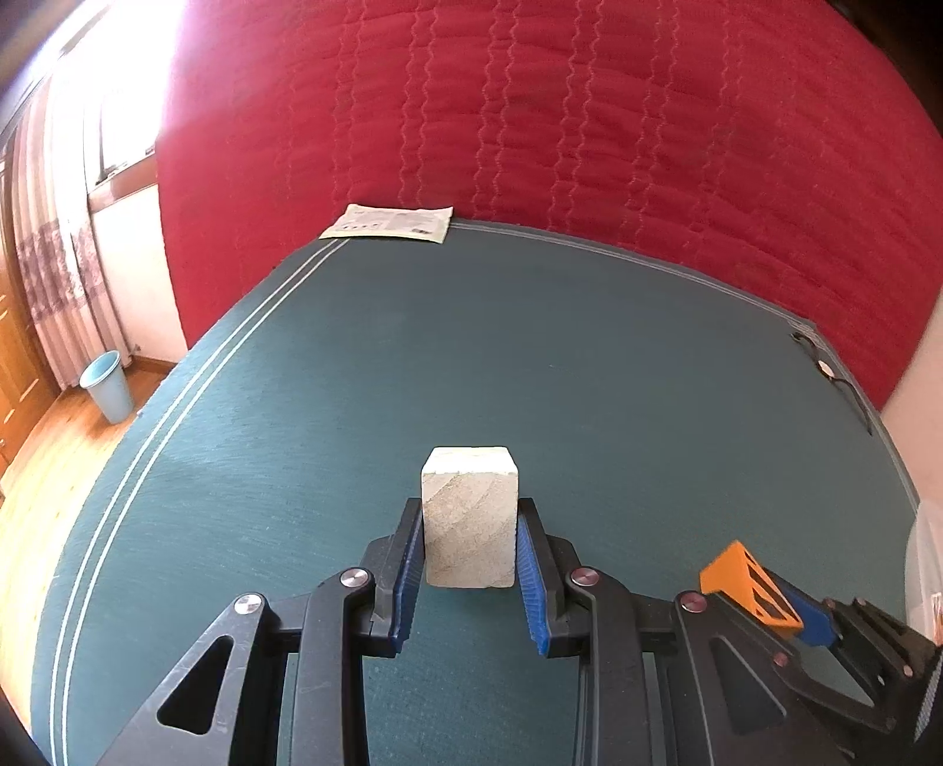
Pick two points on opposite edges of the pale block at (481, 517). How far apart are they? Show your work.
True size ≈ 2.9 cm
Edges: (423, 517), (516, 517)
Size in the image = 516 − 423 = 93 px
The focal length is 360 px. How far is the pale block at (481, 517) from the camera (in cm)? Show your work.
Distance from the camera = focal length × true size / size in the image = 360 × 2.9 / 93 = 11.2 cm
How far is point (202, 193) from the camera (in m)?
0.41
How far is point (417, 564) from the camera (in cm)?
9.9
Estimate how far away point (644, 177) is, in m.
0.36
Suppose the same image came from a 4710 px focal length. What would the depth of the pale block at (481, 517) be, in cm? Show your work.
Distance from the camera = focal length × true size / size in the image = 4710 × 2.9 / 93 = 146.9 cm
